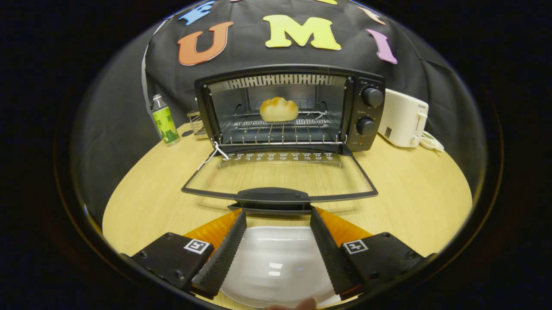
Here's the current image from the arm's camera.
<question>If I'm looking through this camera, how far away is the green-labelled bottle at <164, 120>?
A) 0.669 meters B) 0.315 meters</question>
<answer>B)</answer>
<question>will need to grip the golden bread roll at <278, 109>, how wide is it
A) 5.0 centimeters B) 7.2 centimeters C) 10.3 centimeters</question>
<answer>B)</answer>
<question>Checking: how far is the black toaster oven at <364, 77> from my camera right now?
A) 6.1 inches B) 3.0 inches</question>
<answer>A)</answer>
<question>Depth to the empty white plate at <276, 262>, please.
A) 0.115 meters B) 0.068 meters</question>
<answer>A)</answer>
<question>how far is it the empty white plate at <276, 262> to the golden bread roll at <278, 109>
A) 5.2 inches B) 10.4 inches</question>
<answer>B)</answer>
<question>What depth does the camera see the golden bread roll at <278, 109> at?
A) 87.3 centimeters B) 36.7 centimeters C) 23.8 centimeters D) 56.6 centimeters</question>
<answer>C)</answer>
